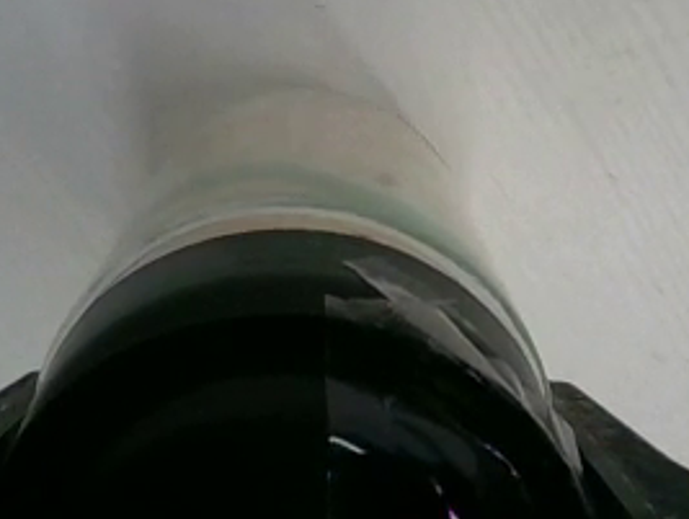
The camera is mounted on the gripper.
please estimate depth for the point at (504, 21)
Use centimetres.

20.7cm.

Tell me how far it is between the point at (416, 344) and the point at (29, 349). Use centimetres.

15.5cm.

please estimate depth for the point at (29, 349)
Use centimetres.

23.3cm.

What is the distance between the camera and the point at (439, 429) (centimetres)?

9.8cm.

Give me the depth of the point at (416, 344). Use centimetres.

10.0cm.

